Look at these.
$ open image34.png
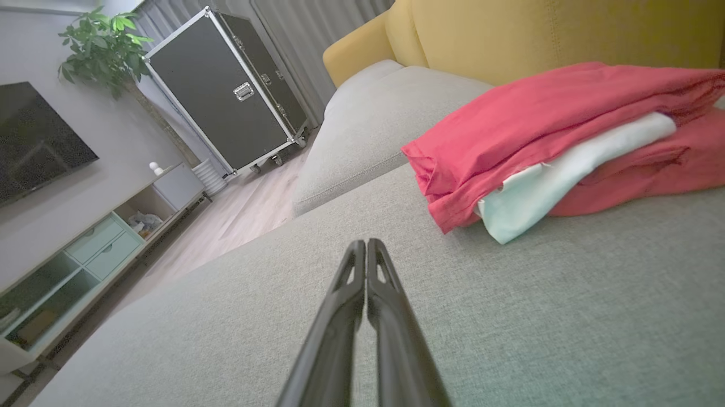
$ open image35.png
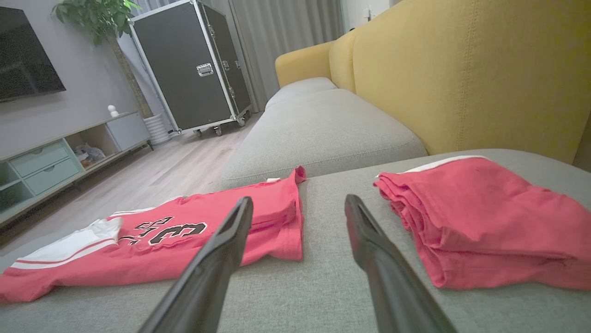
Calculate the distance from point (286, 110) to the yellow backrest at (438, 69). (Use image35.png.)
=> Around 26.3 inches
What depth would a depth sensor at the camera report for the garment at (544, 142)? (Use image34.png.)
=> Around 7.1 inches
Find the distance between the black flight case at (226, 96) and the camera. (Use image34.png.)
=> Around 91.8 inches
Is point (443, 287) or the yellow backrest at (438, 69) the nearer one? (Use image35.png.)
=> Point (443, 287)
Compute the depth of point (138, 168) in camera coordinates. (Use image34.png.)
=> Around 103.2 inches
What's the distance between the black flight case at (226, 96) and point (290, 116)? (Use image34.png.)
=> Around 23.0 inches
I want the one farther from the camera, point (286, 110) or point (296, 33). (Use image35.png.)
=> Point (296, 33)
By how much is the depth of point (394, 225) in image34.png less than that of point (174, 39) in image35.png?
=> 74.0 inches
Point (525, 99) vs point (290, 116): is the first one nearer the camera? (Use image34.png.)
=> Yes
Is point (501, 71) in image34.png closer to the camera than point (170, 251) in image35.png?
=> No
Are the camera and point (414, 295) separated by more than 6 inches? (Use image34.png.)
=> Yes
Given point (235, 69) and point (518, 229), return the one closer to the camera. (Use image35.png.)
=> Point (518, 229)
